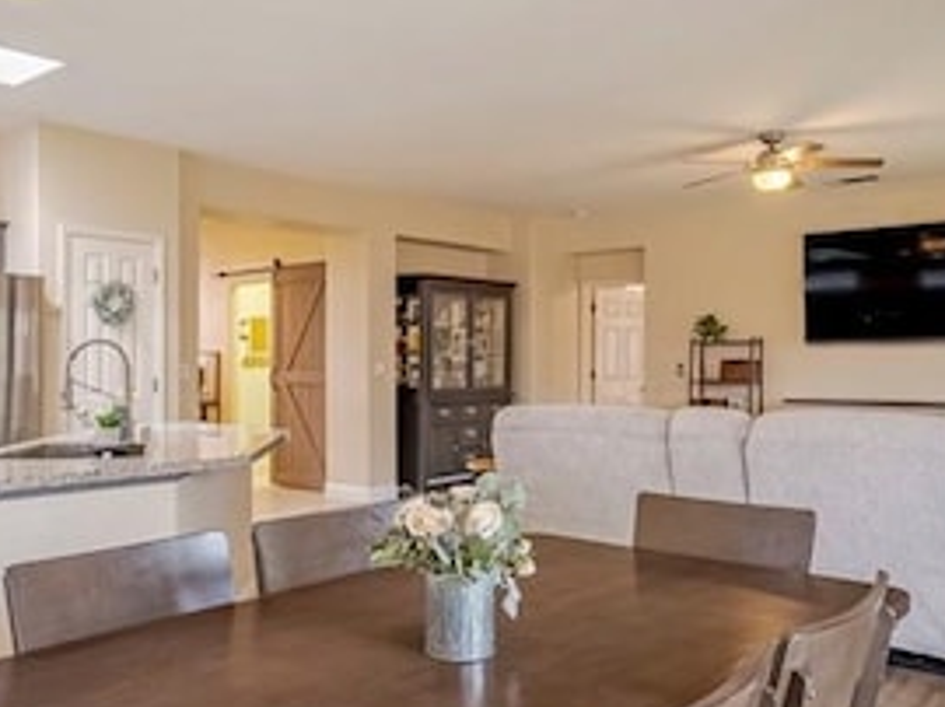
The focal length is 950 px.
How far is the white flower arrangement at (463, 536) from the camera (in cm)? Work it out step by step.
Endpoints: (391, 514), (536, 571)
Real span ~ 26.3 cm
Apparent span = sqrt((536 - 391)**2 + (571 - 514)**2) = 156 px
Distance from the camera = focal length * real span / apparent span = 950 * 26.3 / 156 = 160.2 cm
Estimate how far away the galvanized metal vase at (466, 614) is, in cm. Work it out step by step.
Endpoints: (461, 576), (461, 664)
Real span ~ 14.8 cm
Apparent span = 664 - 576 = 88 px
Distance from the camera = focal length * real span / apparent span = 950 * 14.8 / 88 = 159.8 cm
